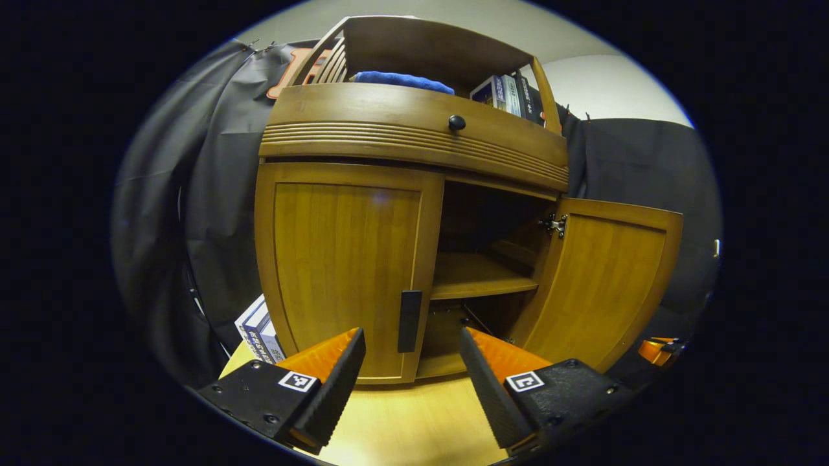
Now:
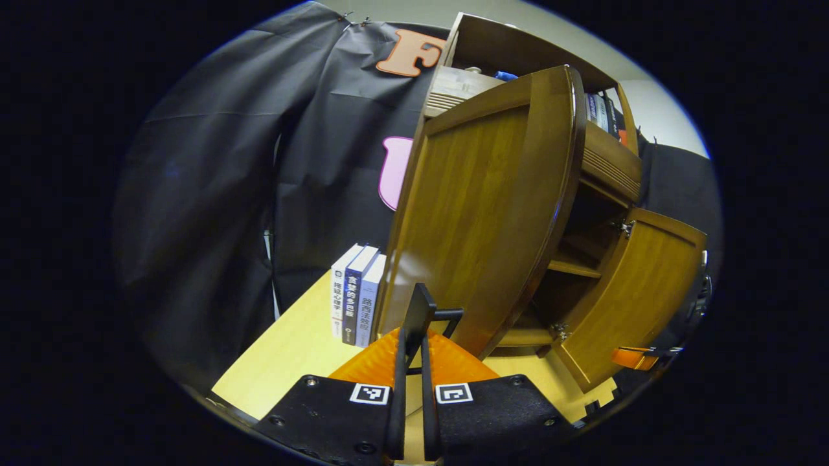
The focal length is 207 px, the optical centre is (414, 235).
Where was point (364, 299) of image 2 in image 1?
[272, 350]
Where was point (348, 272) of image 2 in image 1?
[246, 328]
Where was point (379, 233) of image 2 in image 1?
hidden
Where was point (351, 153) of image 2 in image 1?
[243, 197]
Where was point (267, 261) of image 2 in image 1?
[201, 315]
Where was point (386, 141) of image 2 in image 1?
hidden
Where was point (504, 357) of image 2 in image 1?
[454, 383]
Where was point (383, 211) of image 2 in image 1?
hidden
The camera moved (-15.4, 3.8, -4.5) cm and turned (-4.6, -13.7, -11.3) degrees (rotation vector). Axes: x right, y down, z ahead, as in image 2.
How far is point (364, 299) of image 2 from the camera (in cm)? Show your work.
Same point in image 1: (272, 350)
Lens distortion: too large to triangulate
Depth by eye ≈ 42.7 cm
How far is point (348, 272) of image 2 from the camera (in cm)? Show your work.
Same point in image 1: (246, 328)
Lens distortion: too large to triangulate
Depth by eye ≈ 40.4 cm
